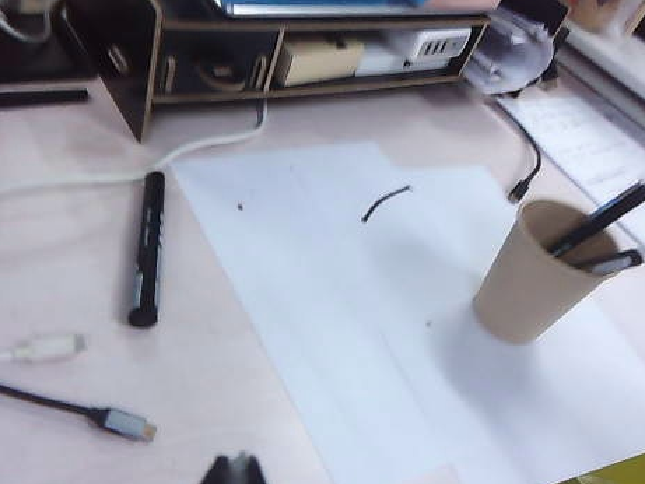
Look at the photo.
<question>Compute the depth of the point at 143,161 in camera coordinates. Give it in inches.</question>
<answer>19.8 in</answer>
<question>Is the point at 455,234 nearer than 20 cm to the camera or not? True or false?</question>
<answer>false</answer>
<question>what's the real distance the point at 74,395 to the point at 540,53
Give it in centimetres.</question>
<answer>55.8 cm</answer>
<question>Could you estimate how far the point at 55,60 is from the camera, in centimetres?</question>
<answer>55.4 cm</answer>
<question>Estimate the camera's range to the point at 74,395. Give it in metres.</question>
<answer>0.353 m</answer>
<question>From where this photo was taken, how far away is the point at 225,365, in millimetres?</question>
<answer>395 mm</answer>
